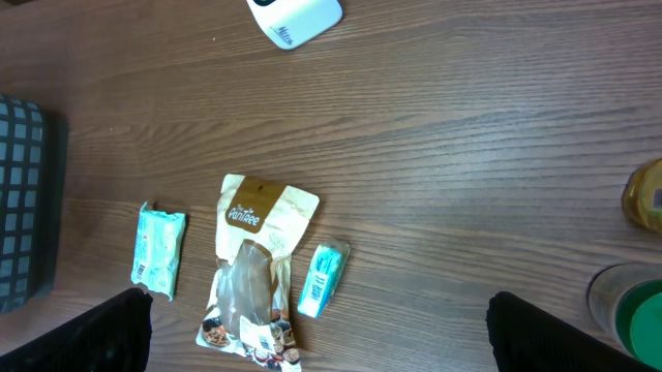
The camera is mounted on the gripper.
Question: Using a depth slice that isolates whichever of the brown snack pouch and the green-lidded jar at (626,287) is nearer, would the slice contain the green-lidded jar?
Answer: yes

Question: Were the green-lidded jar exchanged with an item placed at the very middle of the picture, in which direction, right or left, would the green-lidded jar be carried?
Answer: left

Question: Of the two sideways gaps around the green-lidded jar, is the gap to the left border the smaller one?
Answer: no

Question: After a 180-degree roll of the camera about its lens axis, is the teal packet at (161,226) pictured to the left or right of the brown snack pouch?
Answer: right

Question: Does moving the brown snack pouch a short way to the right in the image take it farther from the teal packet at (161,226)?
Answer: yes

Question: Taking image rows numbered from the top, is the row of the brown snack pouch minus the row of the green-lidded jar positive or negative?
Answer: negative

